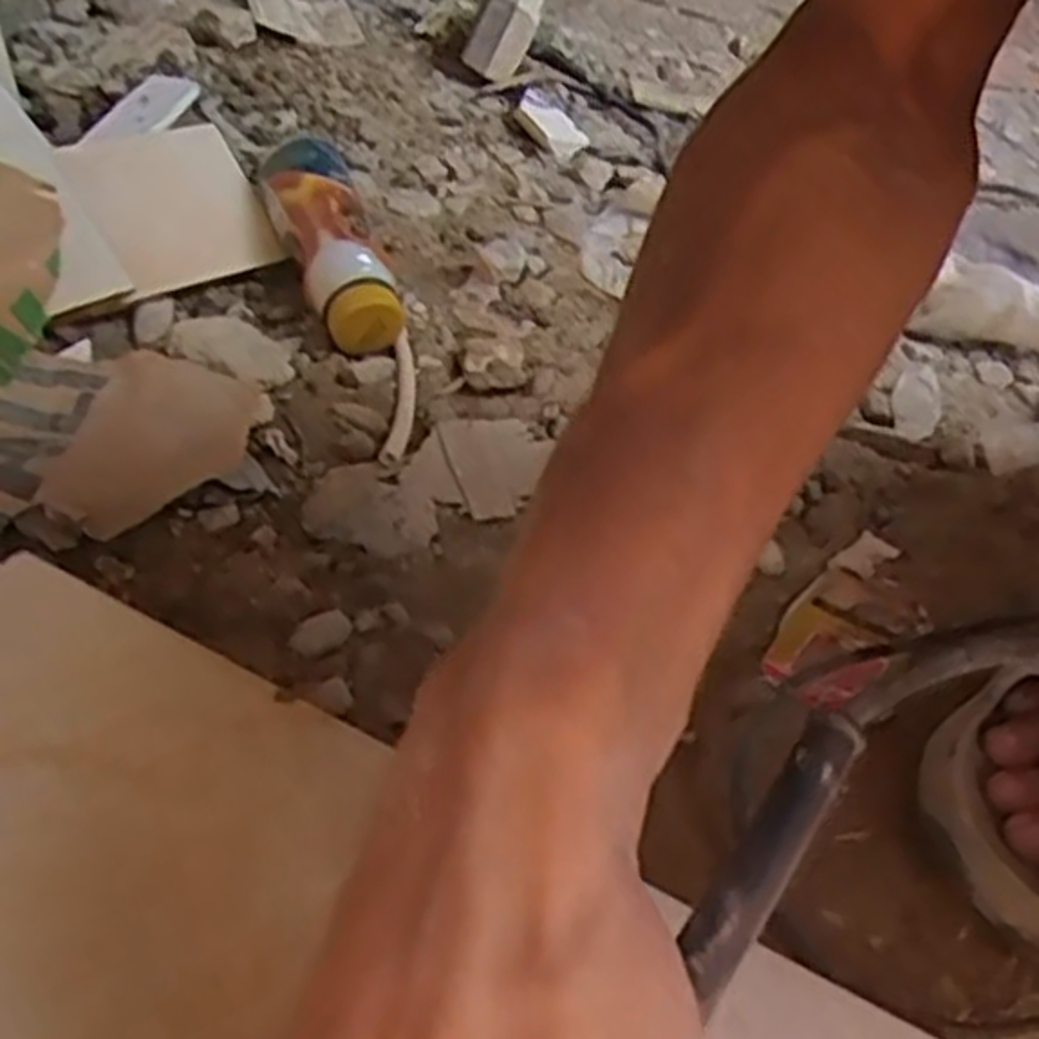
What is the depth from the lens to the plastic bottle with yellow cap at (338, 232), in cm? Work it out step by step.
Opposite edges: (287, 140), (377, 353)
Physical size across the view: about 12.9 cm
Size in pixels = sqrt((377 - 287)^2 + (353 - 140)^2) = 231 px
Focal length: about 1130 px
Depth = focal length * physical size / size in pixels = 1130 * 12.9 / 231 = 63.1 cm
